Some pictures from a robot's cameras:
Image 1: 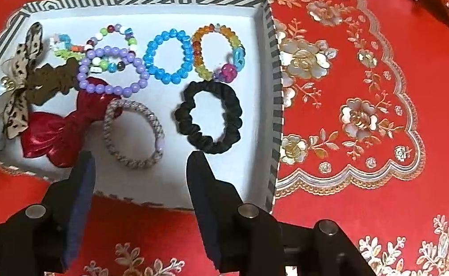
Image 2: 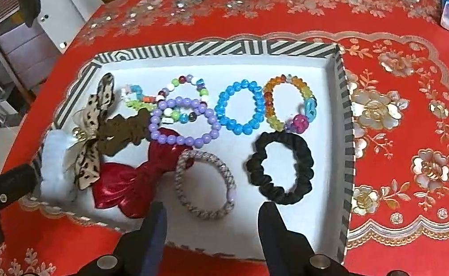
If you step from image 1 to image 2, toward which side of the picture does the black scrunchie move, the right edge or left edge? Right edge.
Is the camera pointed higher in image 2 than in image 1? Yes.
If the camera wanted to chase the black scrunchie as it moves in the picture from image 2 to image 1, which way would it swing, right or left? Left.
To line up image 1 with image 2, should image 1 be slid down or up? Down.
